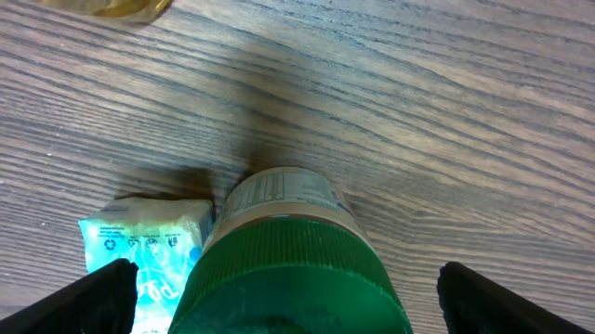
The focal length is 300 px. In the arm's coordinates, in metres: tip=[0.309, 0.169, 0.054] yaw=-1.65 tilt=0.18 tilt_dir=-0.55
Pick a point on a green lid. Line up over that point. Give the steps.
Green lid: at (290, 277)
Going straight down, the gripper lands at: (294, 276)
Error right in the picture ≈ -0.002 m
Error up in the picture ≈ 0.011 m
Picture right, in the arm's axes = (cos(yaw), sin(yaw)) = (cos(-1.65), sin(-1.65)) = (-0.079, -0.997)
Picture up, in the arm's axes = (-sin(yaw), cos(yaw)) = (0.997, -0.079)
Move = error right · picture right + error up · picture up = -0.002 · (-0.079, -0.997) + 0.011 · (0.997, -0.079) = (0.011, 0.001) m
New position = tip + move = (0.309, 0.169) + (0.011, 0.001) = (0.320, 0.170) m
Distance to move = √(0.011² + 0.001²) = 0.011 m
Lined up before the move (within 0.02 m)? 0.011 < 0.02, so yes
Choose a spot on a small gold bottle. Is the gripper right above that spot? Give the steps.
Small gold bottle: at (139, 14)
Going straight down, the gripper lands at: (294, 276)
Error right in the picture ≈ -0.058 m
Error up in the picture ≈ 0.085 m
Picture right, in the arm's axes = (cos(yaw), sin(yaw)) = (cos(-1.65), sin(-1.65)) = (-0.079, -0.997)
Picture up, in the arm's axes = (-sin(yaw), cos(yaw)) = (0.997, -0.079)
Move = error right · picture right + error up · picture up = -0.058 · (-0.079, -0.997) + 0.085 · (0.997, -0.079) = (0.089, 0.051) m
New position = tip + move = (0.309, 0.169) + (0.089, 0.051) = (0.398, 0.220) m
Distance to move = √(0.089² + 0.051²) = 0.103 m
Lined up (within 0.02 m)? 0.103 ≥ 0.02, so no
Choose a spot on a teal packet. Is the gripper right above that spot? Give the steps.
Teal packet: at (152, 232)
Going straight down, the gripper lands at: (294, 276)
Error right in the picture ≈ -0.057 m
Error up in the picture ≈ -0.002 m
Picture right, in the arm's axes = (cos(yaw), sin(yaw)) = (cos(-1.65), sin(-1.65)) = (-0.079, -0.997)
Picture up, in the arm's axes = (-sin(yaw), cos(yaw)) = (0.997, -0.079)
Move = error right · picture right + error up · picture up = -0.057 · (-0.079, -0.997) + (-0.002) · (0.997, -0.079) = (0.003, 0.057) m
New position = tip + move = (0.309, 0.169) + (0.003, 0.057) = (0.312, 0.226) m
Distance to move = √(0.003² + 0.057²) = 0.057 m
Lined up (within 0.02 m)? 0.057 ≥ 0.02, so no
